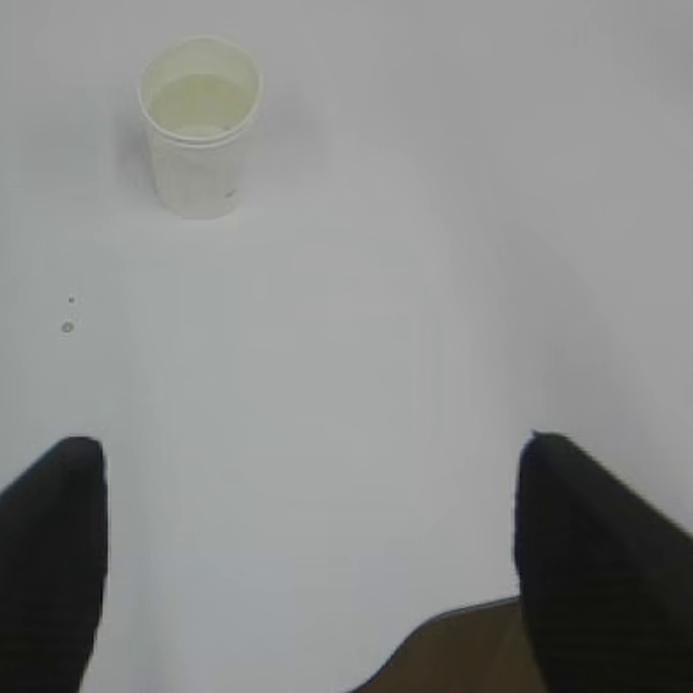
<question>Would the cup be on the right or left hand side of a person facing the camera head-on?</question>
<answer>right</answer>
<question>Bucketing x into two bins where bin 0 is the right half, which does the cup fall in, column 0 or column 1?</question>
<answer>column 1</answer>
